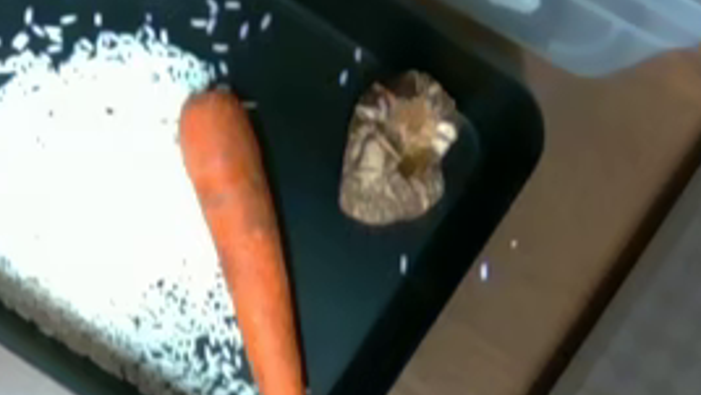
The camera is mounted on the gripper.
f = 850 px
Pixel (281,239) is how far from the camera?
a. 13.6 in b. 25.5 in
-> a
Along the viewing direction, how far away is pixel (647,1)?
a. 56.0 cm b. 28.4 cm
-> b
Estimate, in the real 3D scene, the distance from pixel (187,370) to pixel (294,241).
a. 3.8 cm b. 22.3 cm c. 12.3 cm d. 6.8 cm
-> d
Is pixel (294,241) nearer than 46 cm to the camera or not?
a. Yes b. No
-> a
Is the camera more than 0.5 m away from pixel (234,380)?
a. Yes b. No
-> b
